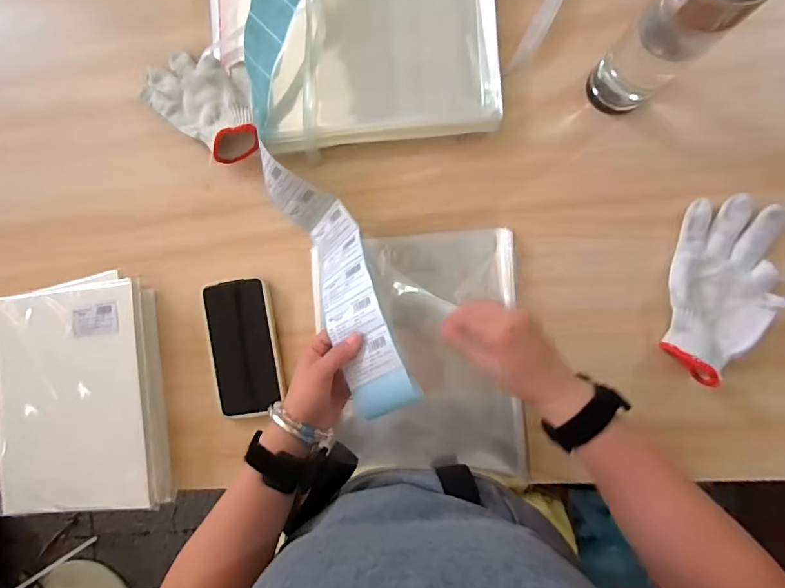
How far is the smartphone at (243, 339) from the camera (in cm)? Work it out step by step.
Edges: (233, 280), (254, 416)
True size across the line of sight ≈ 16.5 cm
Size in the image = √((254 − 233)² + (416 − 280)²) = 138 px
Focal length ≈ 450 px
Depth = focal length × true size / size in the image = 450 × 16.5 / 138 = 53.8 cm
